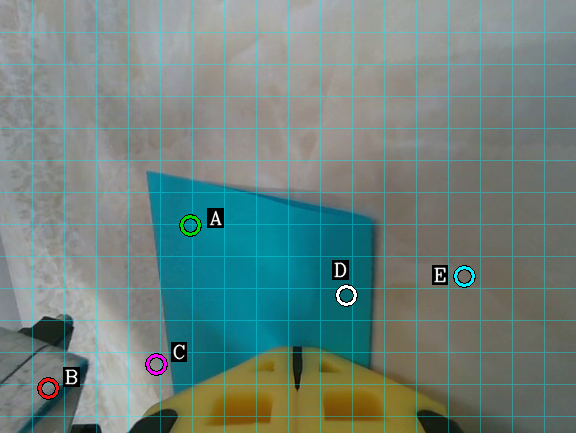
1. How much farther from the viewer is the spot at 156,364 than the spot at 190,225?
5.2cm
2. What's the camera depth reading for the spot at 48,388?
8.0cm
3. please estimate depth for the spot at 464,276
6.1cm
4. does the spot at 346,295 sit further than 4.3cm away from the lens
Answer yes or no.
yes
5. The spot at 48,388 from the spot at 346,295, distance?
6.6cm
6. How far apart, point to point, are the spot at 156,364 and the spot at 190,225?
8.9cm
